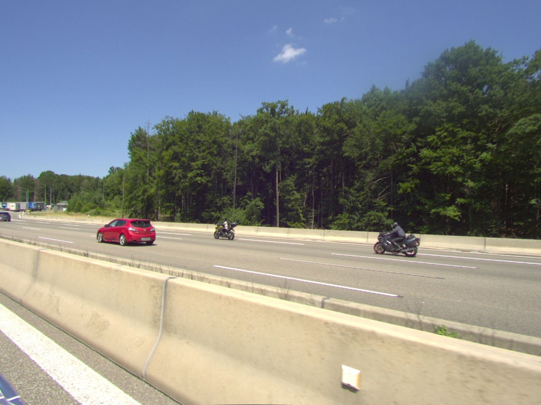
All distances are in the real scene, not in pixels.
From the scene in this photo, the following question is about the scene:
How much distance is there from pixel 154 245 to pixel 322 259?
25.7 feet

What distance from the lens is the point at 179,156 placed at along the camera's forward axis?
77.2 metres

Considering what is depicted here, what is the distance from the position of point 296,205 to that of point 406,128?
2463cm

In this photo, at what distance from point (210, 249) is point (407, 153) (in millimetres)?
33957

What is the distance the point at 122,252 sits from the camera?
48.5 feet

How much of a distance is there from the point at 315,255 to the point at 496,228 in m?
35.1

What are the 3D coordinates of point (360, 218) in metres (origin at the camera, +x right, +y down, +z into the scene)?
(13.00, 2.30, 49.73)

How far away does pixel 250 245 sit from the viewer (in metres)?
21.9

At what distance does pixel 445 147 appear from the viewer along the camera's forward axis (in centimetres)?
4024

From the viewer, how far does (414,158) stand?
4519 centimetres

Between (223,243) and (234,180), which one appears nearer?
(223,243)

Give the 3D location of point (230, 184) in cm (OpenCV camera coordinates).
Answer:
(-866, -369, 7172)

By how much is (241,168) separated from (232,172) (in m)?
8.57

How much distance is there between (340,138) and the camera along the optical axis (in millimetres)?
58070

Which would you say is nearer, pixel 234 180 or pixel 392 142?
pixel 392 142

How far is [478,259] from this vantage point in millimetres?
16569

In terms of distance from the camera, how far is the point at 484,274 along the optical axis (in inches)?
447

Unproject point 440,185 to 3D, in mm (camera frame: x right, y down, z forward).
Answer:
(23006, -2238, 47209)

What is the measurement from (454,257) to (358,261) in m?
4.36

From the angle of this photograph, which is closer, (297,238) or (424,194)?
(297,238)

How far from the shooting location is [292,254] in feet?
53.9

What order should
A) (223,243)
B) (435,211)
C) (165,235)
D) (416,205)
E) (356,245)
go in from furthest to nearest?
1. (416,205)
2. (435,211)
3. (356,245)
4. (223,243)
5. (165,235)

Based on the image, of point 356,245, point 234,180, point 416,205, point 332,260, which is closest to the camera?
point 332,260
